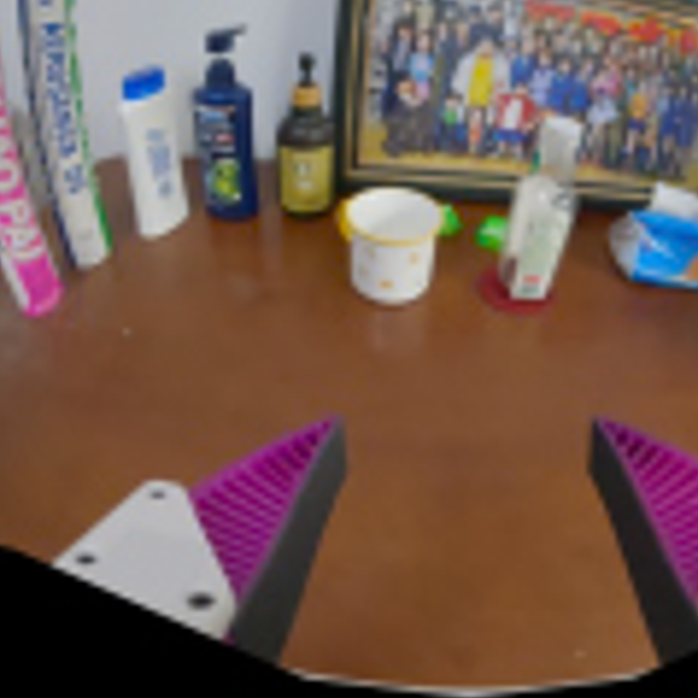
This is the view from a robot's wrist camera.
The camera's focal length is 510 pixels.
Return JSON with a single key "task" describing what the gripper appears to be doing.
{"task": "reaching with open jaws over a tabletop, possibly to pick up an object"}

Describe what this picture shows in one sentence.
An open gripper with purple ribbed fingers extends over a brown wooden table holding several bottles, a white cup, a blue and white packet and a framed group photo.

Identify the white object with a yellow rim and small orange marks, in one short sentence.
It is a white cup with a yellow rim.

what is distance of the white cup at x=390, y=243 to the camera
471 mm

